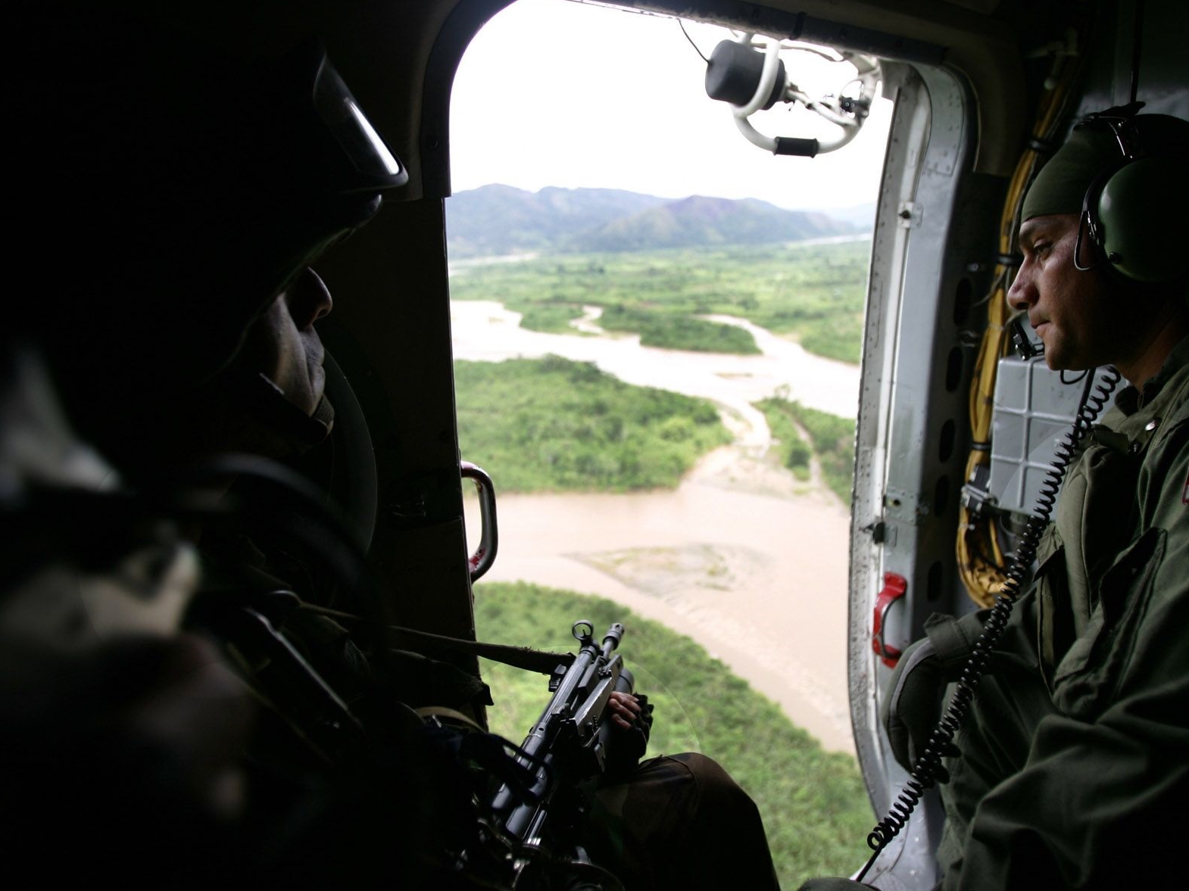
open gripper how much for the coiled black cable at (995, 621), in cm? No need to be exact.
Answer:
2 centimeters
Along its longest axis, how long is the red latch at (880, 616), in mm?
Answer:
134 millimeters
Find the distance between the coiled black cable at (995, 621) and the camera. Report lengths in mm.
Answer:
967 millimeters
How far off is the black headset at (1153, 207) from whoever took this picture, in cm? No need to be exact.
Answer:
78 centimeters
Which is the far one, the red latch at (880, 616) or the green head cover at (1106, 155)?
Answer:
the red latch
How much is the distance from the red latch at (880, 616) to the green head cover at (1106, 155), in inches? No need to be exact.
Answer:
30 inches
